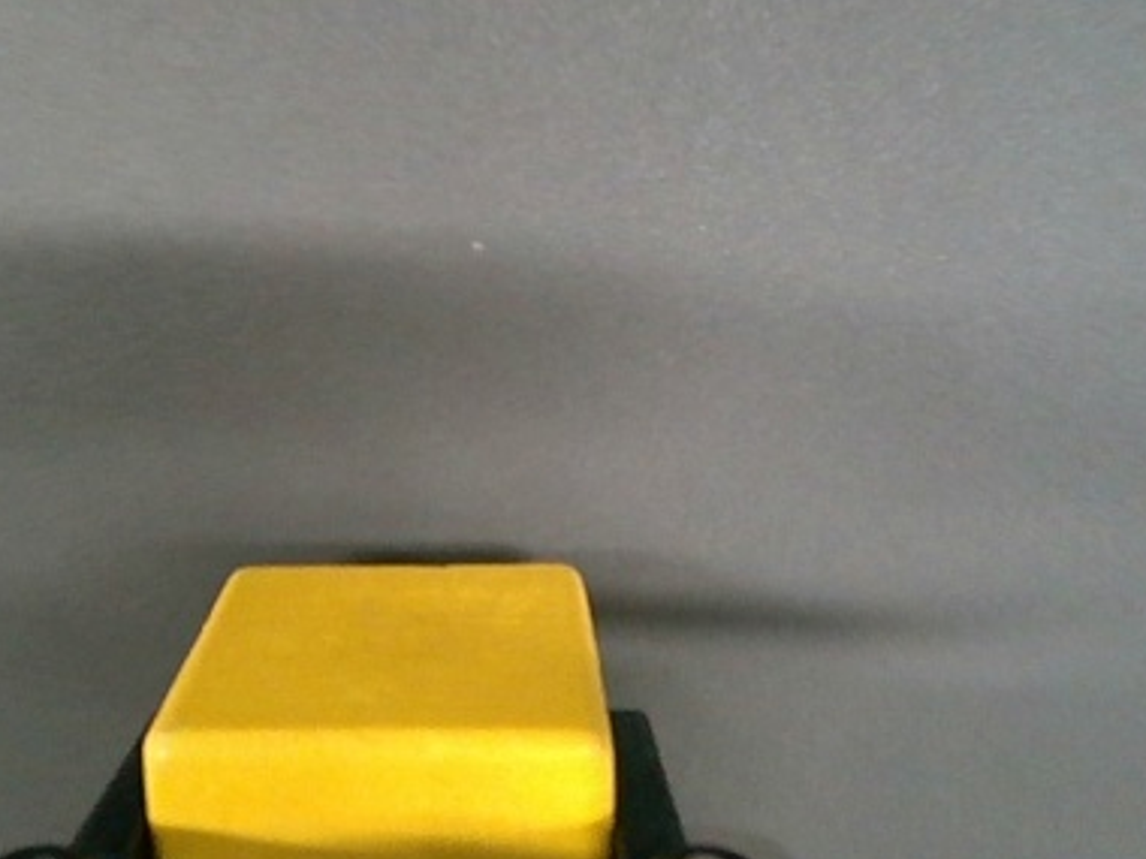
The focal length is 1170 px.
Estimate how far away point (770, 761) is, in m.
0.18
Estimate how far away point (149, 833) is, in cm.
13.2
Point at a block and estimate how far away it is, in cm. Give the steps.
Position in the image: (378, 809)
Edge pixels: (149, 828), (613, 828)
Size in pixels = 613 - 149 = 464 px
True size ≈ 5.0 cm
Depth = focal length * true size / size in pixels = 1170 * 5.0 / 464 = 12.6 cm
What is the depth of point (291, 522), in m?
0.18
